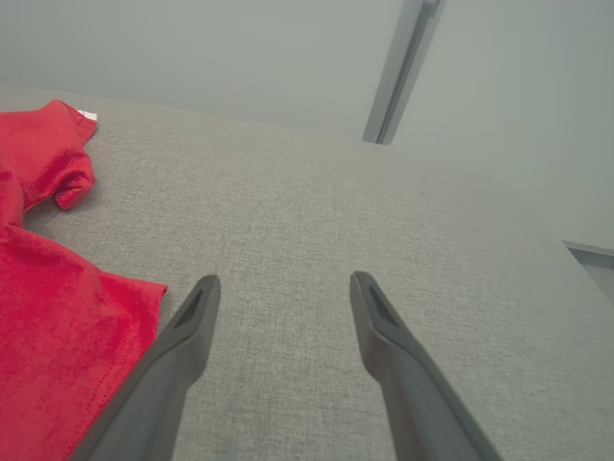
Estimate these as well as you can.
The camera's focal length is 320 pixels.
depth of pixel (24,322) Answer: Pixel (24,322) has a depth from the camera of 13.9 cm.
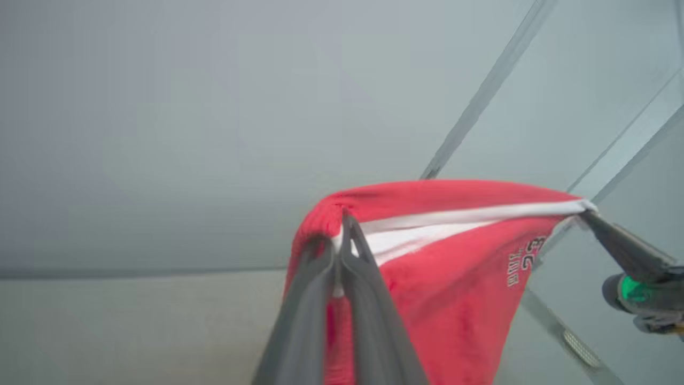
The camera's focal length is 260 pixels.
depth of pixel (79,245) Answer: Pixel (79,245) has a depth from the camera of 45.0 cm.
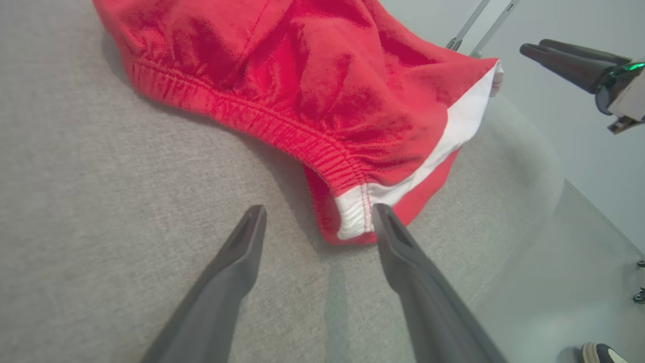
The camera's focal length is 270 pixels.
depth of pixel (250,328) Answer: Pixel (250,328) has a depth from the camera of 10.2 cm.
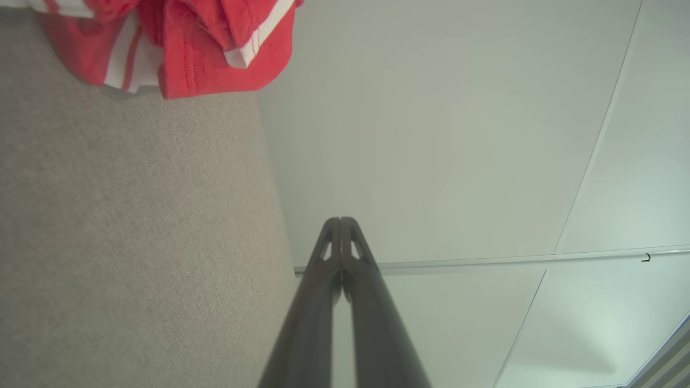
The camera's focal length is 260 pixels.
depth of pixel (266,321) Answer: Pixel (266,321) has a depth from the camera of 35.9 cm.
